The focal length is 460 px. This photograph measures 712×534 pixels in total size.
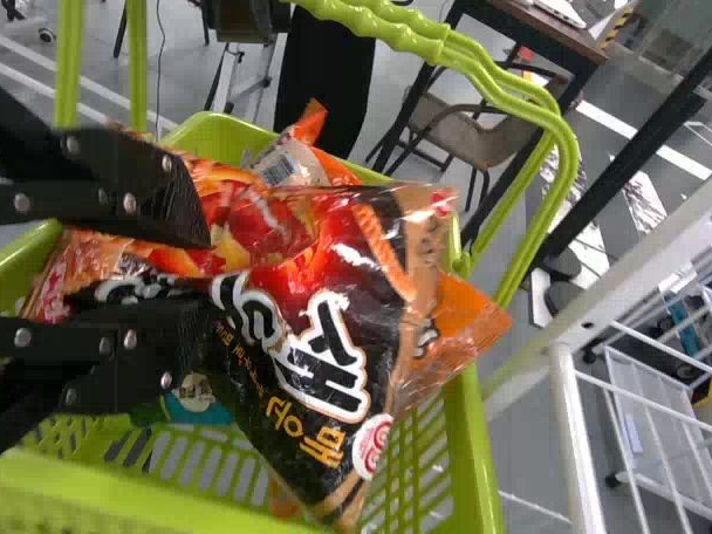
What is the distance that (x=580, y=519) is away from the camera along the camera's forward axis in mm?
177

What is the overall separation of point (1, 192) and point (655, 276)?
0.762ft

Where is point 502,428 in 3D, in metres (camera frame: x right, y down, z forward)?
(0.476, 0.523, 1.476)

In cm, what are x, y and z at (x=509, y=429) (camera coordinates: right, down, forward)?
(50.2, 53.1, 148.5)

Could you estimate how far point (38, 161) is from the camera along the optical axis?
0.112 m

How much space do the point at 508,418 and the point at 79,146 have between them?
160.2cm

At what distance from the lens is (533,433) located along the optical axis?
1.503 m

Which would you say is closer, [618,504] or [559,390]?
[559,390]

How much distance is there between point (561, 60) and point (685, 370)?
156.3cm

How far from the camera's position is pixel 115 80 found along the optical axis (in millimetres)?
1984

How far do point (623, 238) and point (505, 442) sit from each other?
1.849 metres

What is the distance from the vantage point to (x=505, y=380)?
0.267m

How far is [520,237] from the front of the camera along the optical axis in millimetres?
2290

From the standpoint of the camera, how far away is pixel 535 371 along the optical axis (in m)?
0.254

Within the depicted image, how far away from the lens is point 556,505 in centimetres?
135.1

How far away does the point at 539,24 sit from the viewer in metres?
0.926

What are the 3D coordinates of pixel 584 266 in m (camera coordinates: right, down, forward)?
(1.150, -0.003, 2.283)
